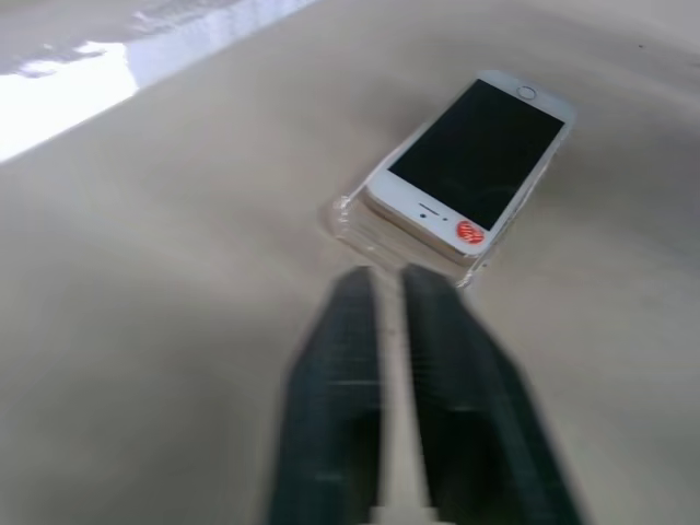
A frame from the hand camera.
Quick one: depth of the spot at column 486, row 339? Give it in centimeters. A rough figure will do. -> 7
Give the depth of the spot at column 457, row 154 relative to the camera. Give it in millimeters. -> 181
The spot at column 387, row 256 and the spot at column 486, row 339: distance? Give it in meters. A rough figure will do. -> 0.09
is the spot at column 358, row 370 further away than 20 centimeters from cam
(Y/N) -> N
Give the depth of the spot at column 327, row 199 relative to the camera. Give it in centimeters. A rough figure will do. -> 17
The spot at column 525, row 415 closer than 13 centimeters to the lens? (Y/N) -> Y
